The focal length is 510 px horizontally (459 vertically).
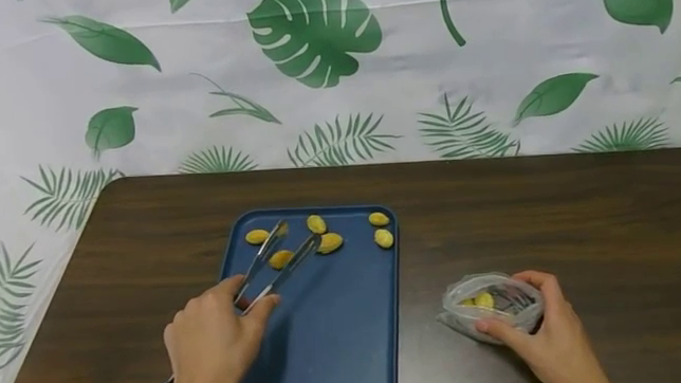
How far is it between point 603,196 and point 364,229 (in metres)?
0.333

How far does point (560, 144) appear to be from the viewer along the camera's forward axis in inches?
27.45

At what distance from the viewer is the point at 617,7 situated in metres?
0.524

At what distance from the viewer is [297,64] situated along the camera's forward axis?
0.623m

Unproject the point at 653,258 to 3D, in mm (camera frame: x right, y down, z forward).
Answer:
(390, 93, 591)

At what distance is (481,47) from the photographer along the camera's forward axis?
58.4 cm

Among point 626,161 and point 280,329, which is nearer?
point 280,329

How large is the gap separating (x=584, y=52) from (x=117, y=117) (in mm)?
599

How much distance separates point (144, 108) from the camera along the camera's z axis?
705 mm

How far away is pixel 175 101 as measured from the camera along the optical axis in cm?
68.8

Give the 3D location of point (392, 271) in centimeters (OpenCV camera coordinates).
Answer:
(6.5, 11.0, 62.2)

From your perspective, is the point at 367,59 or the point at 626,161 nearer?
the point at 367,59

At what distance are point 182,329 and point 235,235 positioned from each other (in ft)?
0.716

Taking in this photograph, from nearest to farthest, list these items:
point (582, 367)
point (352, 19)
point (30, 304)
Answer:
1. point (582, 367)
2. point (352, 19)
3. point (30, 304)

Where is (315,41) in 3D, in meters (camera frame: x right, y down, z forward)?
(-0.027, -0.193, 0.592)

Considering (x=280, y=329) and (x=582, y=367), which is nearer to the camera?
(x=582, y=367)

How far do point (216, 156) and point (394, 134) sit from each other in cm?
26.5

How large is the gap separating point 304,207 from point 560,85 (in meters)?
0.381

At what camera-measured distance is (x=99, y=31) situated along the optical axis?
0.612 meters

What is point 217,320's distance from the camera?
0.473m

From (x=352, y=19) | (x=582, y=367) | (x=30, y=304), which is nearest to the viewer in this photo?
(x=582, y=367)

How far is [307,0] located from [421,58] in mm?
152

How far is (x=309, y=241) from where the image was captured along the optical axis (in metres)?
0.593
